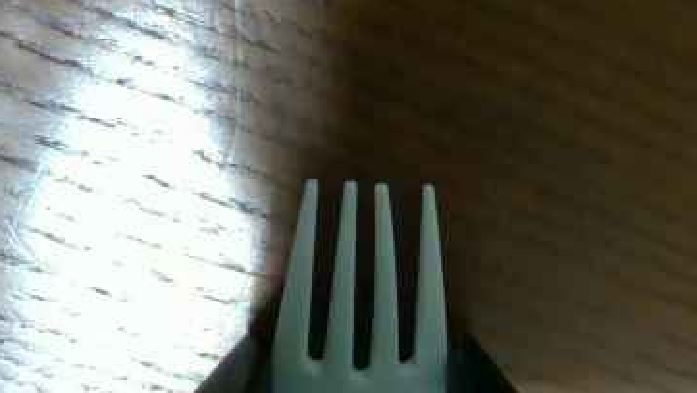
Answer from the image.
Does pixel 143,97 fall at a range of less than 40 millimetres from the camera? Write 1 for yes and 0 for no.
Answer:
0
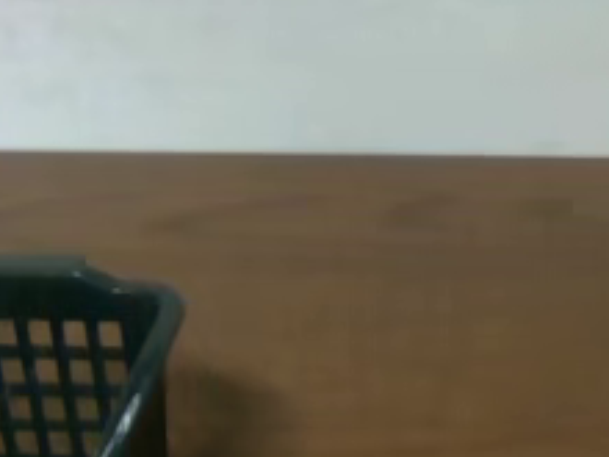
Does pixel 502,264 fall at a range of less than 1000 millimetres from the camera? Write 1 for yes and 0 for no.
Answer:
1
